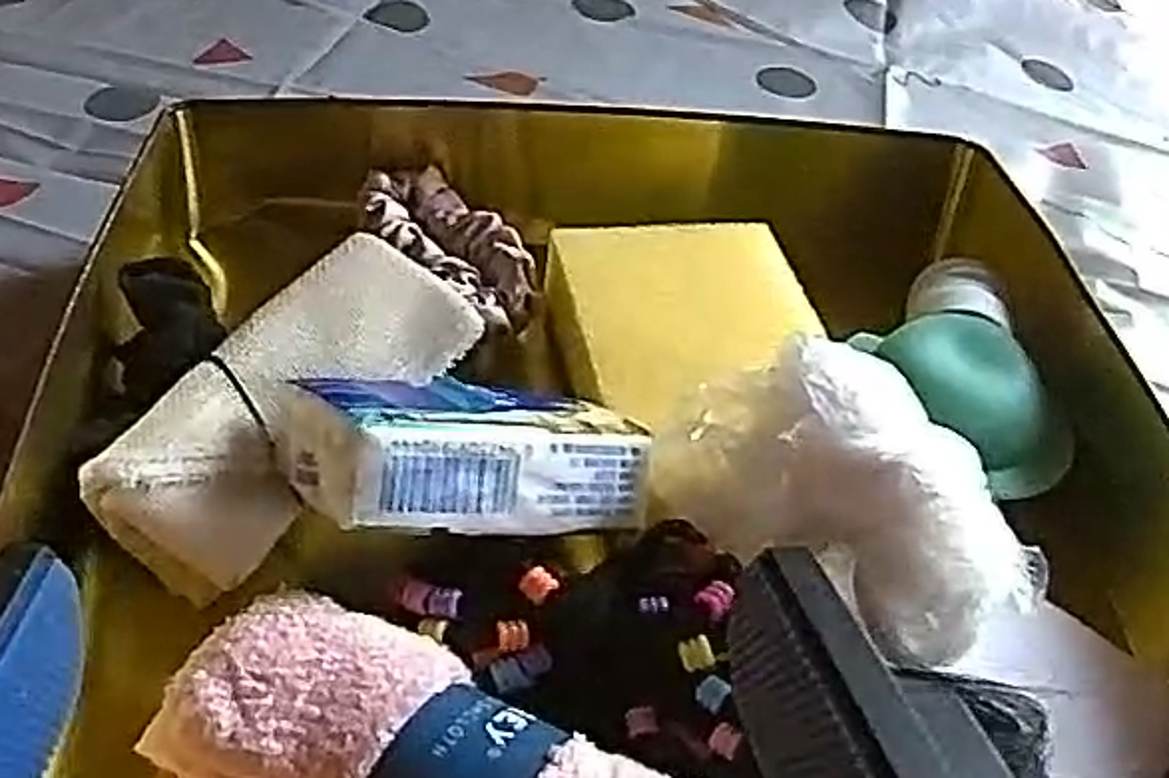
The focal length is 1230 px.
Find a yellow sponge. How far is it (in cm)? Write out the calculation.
Pixel: (654, 313)
Edge pixels: (553, 332), (818, 323)
Apparent size = sqrt((818 - 553)^2 + (332 - 323)^2) = 265 px
Real size: about 7.5 cm
Depth = focal length * real size / apparent size = 1230 * 7.5 / 265 = 34.8 cm
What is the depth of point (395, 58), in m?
0.523
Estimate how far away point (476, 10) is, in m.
0.569
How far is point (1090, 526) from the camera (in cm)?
29.3
